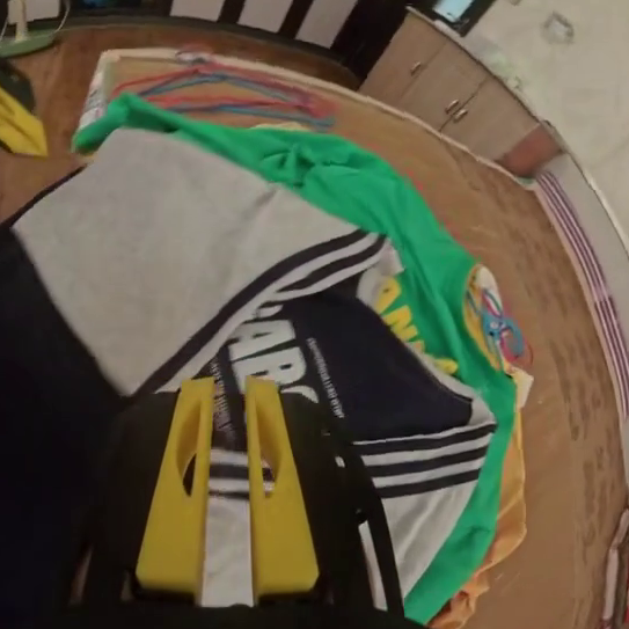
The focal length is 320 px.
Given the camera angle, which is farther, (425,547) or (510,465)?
(510,465)

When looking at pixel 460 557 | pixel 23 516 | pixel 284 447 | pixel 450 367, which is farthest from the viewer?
pixel 450 367

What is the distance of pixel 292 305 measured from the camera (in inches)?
11.93

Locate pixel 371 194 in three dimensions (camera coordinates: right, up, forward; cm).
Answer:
(8.4, 16.8, 45.4)

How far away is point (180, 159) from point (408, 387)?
0.31 metres

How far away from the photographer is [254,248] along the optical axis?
0.920 feet

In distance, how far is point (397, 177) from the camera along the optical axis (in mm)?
512

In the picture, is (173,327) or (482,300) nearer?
(173,327)

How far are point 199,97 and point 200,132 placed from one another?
0.27 metres

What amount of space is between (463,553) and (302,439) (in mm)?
345

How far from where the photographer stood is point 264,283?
269mm

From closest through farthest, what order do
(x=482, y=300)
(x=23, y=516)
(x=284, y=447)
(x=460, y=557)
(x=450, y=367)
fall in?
(x=284, y=447)
(x=23, y=516)
(x=460, y=557)
(x=450, y=367)
(x=482, y=300)

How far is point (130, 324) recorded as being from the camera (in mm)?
214

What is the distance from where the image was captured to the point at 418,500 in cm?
26.6

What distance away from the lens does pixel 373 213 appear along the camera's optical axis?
0.44m

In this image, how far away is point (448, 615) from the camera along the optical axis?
0.951 feet

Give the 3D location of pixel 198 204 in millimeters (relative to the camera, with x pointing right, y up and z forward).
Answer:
(-97, 102, 274)

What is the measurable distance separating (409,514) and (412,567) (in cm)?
4.9

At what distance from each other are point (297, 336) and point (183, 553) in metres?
0.24

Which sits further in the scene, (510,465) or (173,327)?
(510,465)

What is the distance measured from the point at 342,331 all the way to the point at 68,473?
0.856 feet

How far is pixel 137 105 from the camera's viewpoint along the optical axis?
0.29 metres

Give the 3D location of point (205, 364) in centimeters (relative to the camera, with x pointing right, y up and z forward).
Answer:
(-8.2, -3.7, 23.5)
